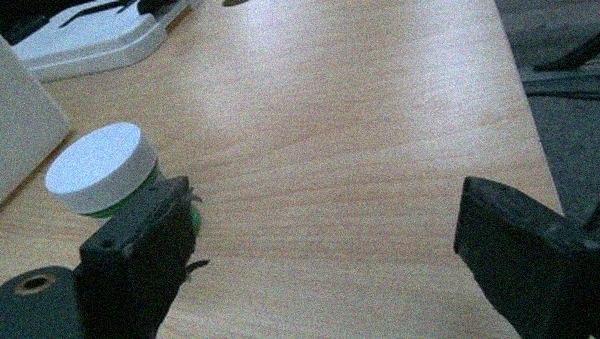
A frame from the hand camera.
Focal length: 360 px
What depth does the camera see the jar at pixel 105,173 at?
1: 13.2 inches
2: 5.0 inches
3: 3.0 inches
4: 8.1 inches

2

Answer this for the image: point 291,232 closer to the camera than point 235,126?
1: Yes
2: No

1

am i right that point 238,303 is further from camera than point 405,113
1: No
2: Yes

1

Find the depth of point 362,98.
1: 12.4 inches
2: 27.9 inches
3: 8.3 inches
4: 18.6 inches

3

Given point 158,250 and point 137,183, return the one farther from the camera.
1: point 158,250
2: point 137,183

2

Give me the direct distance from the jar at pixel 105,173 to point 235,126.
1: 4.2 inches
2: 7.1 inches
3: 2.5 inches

1

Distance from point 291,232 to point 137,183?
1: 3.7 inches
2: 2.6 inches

2

